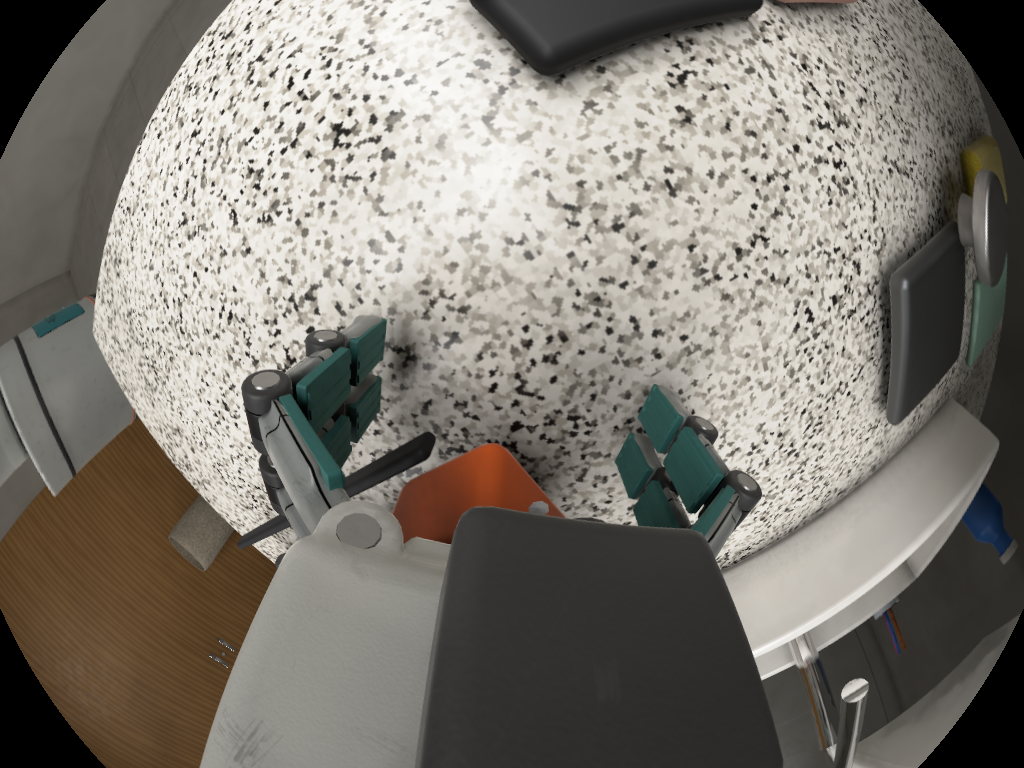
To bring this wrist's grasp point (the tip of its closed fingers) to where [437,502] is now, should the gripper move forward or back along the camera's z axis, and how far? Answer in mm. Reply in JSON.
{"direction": "back", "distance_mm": 44}

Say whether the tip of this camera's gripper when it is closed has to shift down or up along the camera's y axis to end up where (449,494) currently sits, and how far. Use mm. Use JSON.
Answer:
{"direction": "down", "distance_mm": 30}

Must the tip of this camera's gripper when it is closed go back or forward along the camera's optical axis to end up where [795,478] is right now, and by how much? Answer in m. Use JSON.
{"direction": "forward", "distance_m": 0.041}

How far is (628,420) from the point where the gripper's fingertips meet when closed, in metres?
0.067

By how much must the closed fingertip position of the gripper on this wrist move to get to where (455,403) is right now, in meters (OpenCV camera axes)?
(-0.030, 0.004, 0.023)

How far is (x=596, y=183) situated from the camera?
0.119 m

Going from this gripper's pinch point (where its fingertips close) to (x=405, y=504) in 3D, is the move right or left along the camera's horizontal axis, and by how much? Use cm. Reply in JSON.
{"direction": "left", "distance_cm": 4.0}

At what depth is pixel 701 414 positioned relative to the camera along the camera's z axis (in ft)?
0.551

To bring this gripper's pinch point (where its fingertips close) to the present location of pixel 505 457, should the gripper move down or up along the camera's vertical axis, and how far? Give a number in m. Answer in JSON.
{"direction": "down", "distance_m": 0.020}

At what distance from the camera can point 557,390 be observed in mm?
166

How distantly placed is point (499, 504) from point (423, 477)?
0.043m

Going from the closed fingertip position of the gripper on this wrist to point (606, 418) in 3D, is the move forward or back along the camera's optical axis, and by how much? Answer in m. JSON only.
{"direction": "forward", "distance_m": 0.022}

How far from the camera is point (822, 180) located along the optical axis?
99 mm

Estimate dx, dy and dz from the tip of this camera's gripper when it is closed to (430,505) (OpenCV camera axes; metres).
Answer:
(-0.028, 0.035, -0.044)

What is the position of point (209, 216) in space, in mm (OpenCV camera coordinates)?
(-179, -99, 124)

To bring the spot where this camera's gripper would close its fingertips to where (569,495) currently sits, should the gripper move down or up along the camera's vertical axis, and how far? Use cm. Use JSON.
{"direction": "down", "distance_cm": 6.3}

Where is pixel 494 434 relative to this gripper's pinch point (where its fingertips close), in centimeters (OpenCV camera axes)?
(-1.0, 2.1, 3.1)

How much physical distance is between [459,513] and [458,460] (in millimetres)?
29

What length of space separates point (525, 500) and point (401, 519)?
4.5cm

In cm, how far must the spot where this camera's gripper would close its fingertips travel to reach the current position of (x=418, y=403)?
5.6
